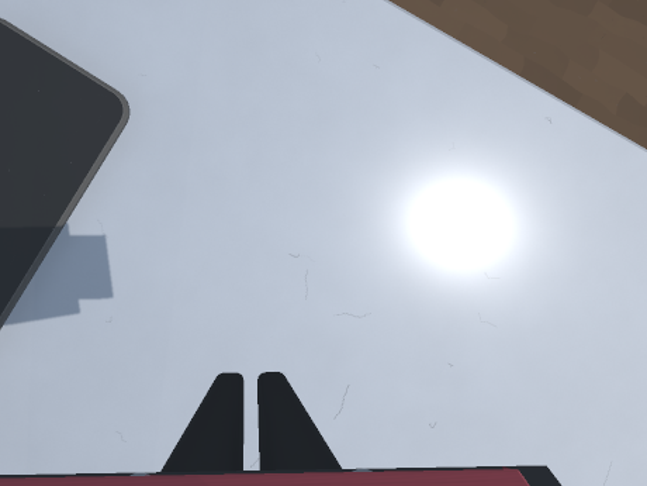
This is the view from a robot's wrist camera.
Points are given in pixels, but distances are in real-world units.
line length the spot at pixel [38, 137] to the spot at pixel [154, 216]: 2.4 inches
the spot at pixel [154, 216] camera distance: 10.0 inches
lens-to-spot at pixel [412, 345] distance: 11.2 inches
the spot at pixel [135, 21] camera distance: 9.5 inches
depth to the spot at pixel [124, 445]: 10.5 inches
